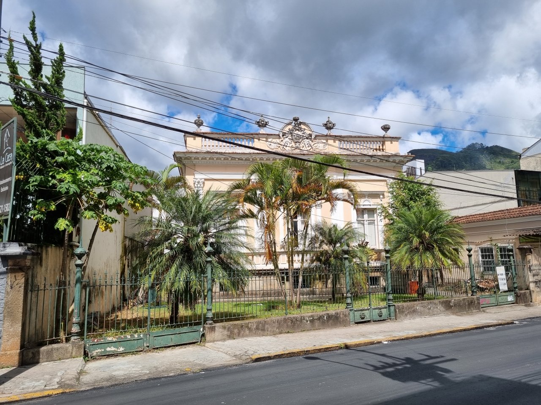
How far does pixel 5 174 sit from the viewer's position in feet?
25.3

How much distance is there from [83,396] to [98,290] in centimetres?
763

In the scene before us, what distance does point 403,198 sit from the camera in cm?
1997

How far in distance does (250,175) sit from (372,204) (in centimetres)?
1045

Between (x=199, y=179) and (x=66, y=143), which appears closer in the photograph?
(x=66, y=143)

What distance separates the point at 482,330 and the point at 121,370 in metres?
9.33

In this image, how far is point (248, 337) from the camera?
10.2m

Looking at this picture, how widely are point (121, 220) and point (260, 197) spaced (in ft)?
26.5

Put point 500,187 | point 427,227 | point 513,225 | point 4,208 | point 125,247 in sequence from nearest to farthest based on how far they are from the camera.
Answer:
point 4,208
point 125,247
point 427,227
point 513,225
point 500,187

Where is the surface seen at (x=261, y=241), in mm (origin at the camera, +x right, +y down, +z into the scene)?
(-353, 1591, 16766)

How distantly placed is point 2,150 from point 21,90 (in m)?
2.04

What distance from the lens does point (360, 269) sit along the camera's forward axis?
13.2 metres

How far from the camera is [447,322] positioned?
12.2 meters

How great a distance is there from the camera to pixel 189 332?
31.6ft

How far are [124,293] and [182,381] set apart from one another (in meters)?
10.3

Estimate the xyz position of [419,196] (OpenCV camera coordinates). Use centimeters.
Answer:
(726, -28, 2014)

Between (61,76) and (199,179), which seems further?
(199,179)

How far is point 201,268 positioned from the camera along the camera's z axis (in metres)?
10.7

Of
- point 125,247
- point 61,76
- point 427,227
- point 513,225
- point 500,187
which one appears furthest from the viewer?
point 500,187

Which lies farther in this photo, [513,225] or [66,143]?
[513,225]

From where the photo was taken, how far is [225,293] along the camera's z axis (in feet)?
35.7

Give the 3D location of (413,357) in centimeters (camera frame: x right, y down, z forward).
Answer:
(274, 296, 788)

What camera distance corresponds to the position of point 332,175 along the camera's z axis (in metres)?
20.4
